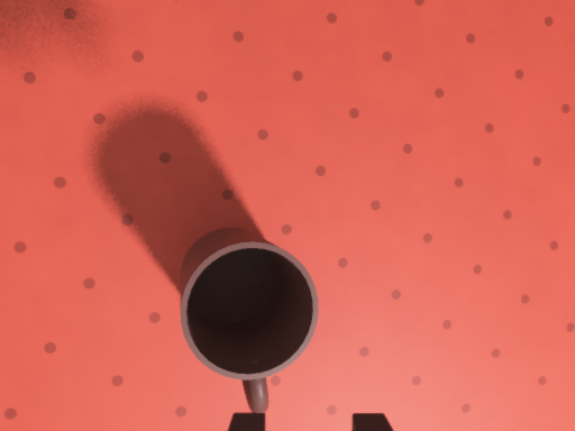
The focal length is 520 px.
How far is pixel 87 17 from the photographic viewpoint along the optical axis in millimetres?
347

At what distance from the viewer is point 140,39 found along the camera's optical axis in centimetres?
35.4

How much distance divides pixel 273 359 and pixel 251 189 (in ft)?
0.443

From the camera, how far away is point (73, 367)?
1.163ft

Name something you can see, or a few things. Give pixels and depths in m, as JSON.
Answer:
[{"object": "mug", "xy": [246, 308], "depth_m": 0.372}]

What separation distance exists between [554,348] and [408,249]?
0.154 meters

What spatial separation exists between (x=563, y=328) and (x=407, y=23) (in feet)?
0.905

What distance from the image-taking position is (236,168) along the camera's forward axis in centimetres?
37.1

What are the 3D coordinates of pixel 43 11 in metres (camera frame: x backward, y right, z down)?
(-0.341, -0.159, -0.132)

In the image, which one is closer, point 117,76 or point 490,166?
point 117,76

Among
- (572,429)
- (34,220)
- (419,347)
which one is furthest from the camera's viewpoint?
(572,429)

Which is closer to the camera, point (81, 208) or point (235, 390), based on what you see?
point (81, 208)

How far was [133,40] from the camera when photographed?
35.3 cm

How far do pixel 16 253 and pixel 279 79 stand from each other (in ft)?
0.698

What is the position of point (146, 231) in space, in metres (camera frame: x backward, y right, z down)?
(-0.360, -0.097, 0.011)

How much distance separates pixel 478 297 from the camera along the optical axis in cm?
41.4

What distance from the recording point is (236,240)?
276mm

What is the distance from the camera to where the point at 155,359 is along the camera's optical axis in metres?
0.365
